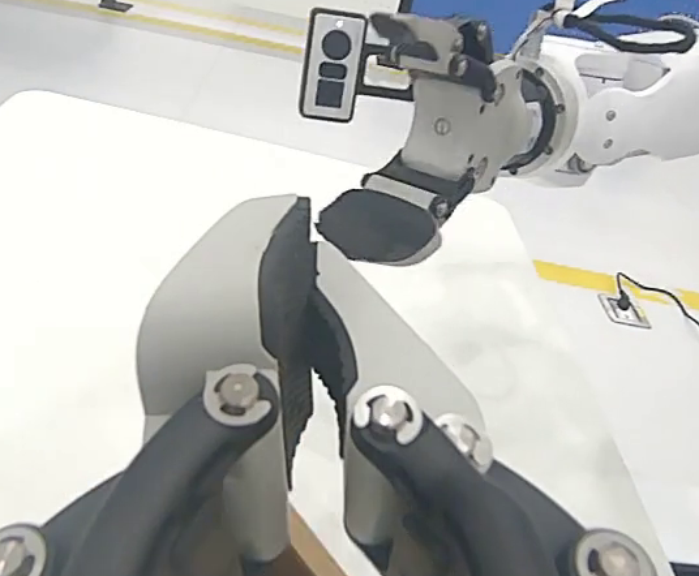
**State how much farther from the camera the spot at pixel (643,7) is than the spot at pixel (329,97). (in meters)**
2.54

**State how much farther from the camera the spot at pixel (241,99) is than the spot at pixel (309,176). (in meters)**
1.66

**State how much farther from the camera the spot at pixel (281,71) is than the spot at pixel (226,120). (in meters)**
0.50

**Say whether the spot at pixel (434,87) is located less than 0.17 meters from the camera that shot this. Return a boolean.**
False

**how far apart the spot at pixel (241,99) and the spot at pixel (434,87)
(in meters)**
2.17

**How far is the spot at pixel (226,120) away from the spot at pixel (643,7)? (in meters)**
2.11

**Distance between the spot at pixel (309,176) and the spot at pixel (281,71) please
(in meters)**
2.17

